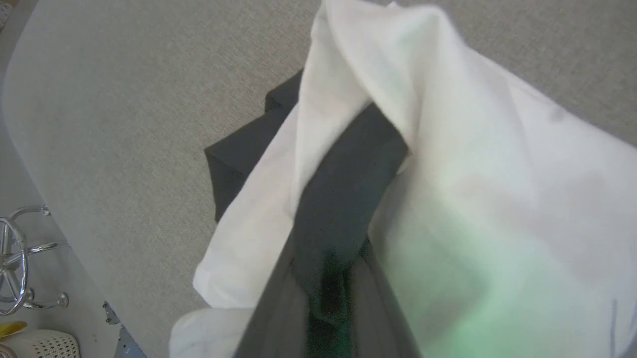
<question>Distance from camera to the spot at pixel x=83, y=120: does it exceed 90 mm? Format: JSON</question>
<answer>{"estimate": true}</answer>
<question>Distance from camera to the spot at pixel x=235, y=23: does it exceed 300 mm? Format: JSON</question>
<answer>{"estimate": false}</answer>
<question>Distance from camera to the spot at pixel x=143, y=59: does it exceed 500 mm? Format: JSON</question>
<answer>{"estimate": false}</answer>
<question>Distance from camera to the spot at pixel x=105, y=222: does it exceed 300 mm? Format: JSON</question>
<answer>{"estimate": false}</answer>
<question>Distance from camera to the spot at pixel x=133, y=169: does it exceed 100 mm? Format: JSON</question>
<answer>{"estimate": true}</answer>
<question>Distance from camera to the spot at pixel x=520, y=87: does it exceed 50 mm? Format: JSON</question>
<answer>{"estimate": true}</answer>
